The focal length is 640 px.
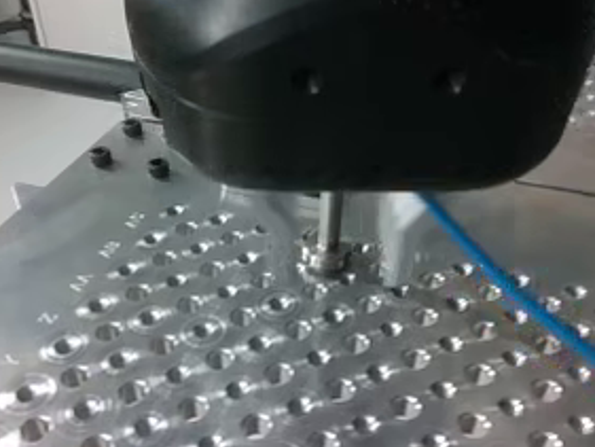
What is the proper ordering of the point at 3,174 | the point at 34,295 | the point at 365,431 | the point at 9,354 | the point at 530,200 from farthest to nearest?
the point at 3,174
the point at 530,200
the point at 34,295
the point at 9,354
the point at 365,431

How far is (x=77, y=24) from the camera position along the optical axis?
67.37 inches

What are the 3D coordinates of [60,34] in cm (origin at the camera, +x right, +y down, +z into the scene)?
(-64.2, -51.0, 175.0)

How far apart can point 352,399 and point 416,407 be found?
0.063 ft

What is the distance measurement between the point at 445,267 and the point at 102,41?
5.456ft

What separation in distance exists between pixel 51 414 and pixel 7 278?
0.228 feet

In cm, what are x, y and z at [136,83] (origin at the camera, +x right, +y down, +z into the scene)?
(-11.1, -9.7, 44.6)

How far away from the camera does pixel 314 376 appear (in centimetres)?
20.4

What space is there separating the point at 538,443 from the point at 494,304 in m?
0.057

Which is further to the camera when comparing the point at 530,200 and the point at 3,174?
the point at 3,174

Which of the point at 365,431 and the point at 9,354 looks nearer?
the point at 365,431

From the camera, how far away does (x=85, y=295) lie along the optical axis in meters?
0.232

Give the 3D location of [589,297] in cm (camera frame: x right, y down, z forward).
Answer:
(10.6, 2.7, 23.5)

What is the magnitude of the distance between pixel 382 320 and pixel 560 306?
6.5cm

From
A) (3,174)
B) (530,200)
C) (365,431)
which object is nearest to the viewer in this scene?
(365,431)

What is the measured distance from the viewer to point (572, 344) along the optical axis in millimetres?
216

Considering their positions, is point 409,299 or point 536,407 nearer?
point 536,407

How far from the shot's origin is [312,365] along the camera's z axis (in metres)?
0.207

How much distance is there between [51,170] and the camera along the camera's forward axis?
1.566m

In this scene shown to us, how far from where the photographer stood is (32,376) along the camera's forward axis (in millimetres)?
203

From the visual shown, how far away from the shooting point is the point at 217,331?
21.9cm

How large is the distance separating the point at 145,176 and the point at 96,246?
0.052m

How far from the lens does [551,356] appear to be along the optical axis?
21.2 centimetres
